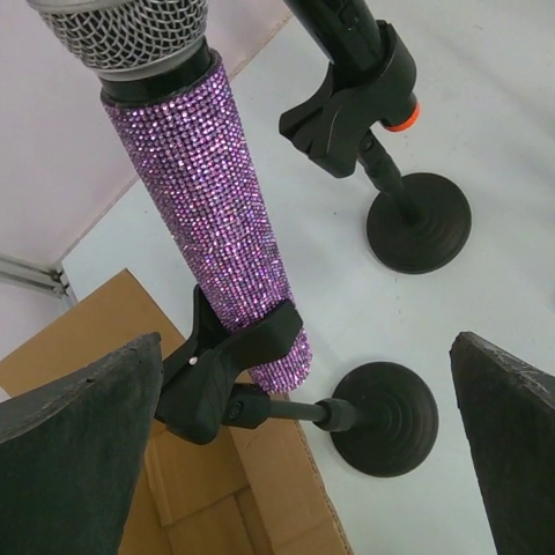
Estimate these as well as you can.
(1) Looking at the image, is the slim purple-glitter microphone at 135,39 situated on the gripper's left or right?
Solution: left
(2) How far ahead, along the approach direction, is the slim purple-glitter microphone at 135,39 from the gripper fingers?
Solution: about 5.1 cm
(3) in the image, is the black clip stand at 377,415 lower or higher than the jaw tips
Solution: lower
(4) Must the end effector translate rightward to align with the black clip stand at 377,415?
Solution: yep
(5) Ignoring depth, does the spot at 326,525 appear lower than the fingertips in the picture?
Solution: yep
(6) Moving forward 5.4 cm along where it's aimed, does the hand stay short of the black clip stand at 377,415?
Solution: yep
